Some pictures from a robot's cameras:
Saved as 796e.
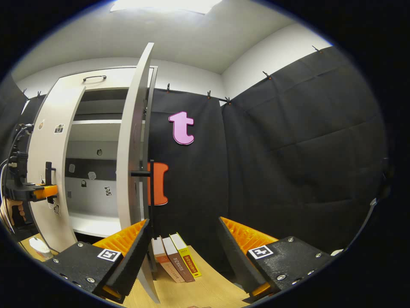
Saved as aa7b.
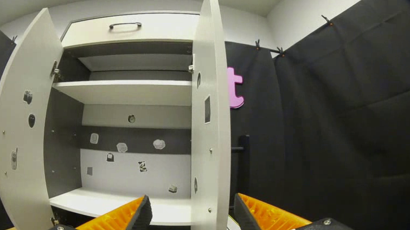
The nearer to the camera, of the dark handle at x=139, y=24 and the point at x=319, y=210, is the dark handle at x=139, y=24.
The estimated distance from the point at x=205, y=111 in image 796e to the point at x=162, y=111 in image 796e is 433 millimetres.
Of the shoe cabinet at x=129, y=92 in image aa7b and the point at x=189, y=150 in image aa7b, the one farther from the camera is the point at x=189, y=150 in image aa7b.
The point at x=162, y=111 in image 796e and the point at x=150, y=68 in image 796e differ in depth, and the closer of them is the point at x=150, y=68 in image 796e.
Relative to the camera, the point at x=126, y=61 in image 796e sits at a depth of 1484 millimetres.
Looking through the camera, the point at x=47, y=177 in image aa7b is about 351 millimetres away.
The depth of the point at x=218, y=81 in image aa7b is 218 millimetres.
